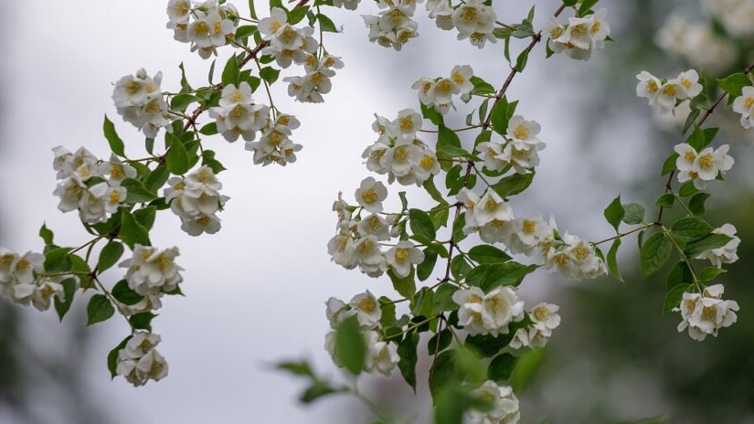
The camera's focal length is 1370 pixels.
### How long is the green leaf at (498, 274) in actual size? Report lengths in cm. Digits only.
5.5

